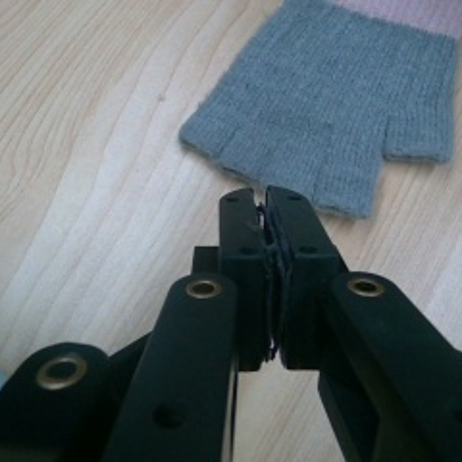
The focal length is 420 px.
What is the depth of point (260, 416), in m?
0.158
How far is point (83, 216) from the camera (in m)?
0.187
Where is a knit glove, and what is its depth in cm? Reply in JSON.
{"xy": [328, 101], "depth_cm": 20.3}
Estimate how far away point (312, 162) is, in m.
0.191
